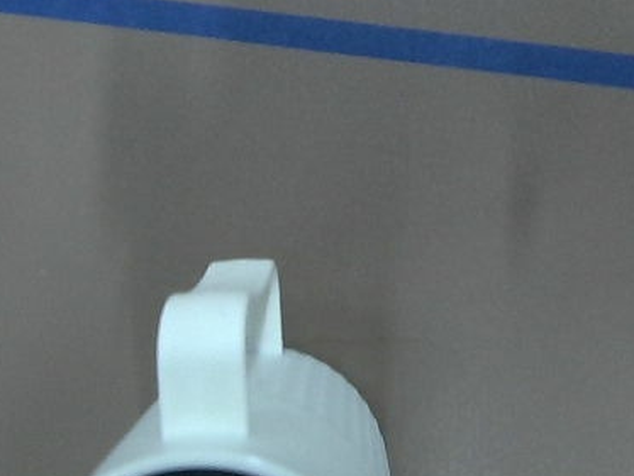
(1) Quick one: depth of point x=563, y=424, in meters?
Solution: 0.247 m.
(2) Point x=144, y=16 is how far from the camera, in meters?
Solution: I'd say 0.238 m.
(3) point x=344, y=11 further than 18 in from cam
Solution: No.
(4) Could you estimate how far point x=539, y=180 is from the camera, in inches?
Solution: The depth is 9.4 in.
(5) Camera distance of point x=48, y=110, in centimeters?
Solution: Roughly 24.3 cm.
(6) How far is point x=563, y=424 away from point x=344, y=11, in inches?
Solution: Just about 5.7 in.
